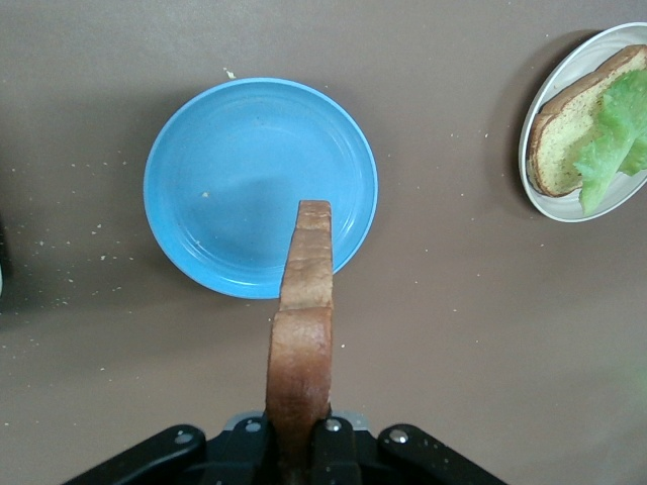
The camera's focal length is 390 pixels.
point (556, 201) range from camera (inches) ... 17.2
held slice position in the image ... (300, 323)
